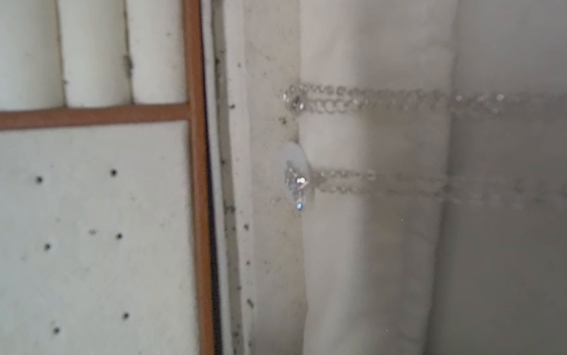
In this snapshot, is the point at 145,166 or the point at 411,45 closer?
the point at 411,45

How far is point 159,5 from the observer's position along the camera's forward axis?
0.104m

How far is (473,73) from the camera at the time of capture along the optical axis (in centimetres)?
8.0

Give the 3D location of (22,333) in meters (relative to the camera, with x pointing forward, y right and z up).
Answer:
(0.108, -0.060, -0.033)

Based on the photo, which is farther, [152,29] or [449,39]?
[152,29]

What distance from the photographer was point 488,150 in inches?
3.16

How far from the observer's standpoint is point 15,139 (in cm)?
9.9

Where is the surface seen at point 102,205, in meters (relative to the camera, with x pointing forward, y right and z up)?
(0.108, -0.044, -0.006)

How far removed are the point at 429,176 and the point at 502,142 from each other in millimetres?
17

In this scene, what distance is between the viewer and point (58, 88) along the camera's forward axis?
103 mm

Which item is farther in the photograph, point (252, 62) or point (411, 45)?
point (252, 62)

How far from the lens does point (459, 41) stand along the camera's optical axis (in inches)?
3.21

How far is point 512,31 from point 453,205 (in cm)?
3.5

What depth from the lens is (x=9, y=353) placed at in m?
0.108

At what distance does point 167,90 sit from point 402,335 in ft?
0.262

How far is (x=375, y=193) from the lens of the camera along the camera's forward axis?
9.9 cm

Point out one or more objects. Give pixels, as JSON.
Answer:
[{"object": "jewelry chain", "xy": [374, 103]}]
